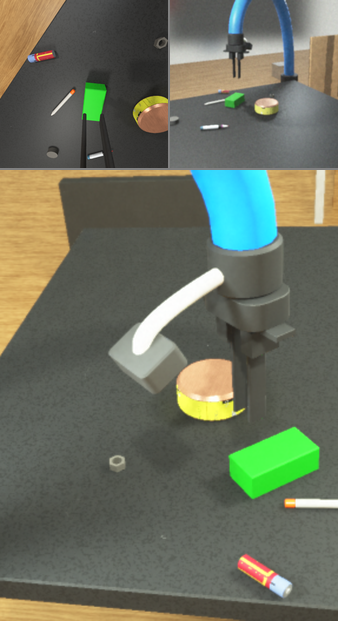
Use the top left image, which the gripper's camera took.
What's the spatial distance between the can at (152, 114) and the block at (93, 100)?
12.3 cm
What's the spatial distance between the pen at (63, 101) and the nut at (163, 43)?
22.7 cm
What's the spatial distance between the marker at (95, 155) and the cap at (52, 152)?
14.0 cm
